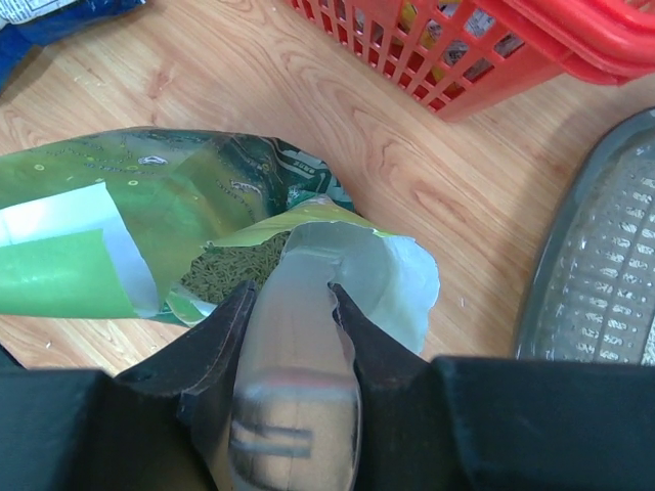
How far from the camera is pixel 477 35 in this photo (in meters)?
0.196

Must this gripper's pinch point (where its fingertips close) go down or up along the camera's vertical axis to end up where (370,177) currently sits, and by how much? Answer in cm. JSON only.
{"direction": "up", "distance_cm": 7.4}

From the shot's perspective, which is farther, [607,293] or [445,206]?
[445,206]

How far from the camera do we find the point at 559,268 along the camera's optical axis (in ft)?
0.981

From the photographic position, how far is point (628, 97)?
0.358 meters

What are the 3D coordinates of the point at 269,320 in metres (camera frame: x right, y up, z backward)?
(-0.014, -0.018, -0.106)

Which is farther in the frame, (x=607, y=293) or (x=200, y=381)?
(x=607, y=293)

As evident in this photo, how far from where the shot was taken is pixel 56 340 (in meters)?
0.384

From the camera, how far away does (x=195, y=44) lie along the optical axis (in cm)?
37.2

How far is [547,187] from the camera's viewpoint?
14.27 inches

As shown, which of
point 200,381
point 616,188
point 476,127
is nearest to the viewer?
point 200,381

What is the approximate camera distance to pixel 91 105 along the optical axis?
0.377 metres

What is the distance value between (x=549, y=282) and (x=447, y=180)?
4.40 inches

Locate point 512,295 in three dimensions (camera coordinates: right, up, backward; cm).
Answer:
(14.7, -4.0, -36.6)

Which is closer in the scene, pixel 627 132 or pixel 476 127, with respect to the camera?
pixel 627 132

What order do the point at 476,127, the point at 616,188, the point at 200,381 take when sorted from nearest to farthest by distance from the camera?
the point at 200,381, the point at 616,188, the point at 476,127

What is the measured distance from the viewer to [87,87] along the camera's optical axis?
1.237 feet

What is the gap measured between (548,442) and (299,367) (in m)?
0.053

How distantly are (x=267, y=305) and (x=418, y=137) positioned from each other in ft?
0.932

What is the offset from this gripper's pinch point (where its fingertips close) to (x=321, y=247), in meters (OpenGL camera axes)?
(0.017, 0.017, -0.019)

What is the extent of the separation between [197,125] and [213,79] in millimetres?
42

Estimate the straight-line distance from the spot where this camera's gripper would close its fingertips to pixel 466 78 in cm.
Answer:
17.3

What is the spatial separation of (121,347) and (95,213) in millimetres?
342

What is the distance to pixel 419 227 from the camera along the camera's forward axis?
0.368 m

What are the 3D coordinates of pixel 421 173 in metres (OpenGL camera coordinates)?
(0.075, 0.059, -0.367)

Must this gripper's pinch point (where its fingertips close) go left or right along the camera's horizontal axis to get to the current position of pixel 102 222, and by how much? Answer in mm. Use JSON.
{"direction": "left", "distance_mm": 26}
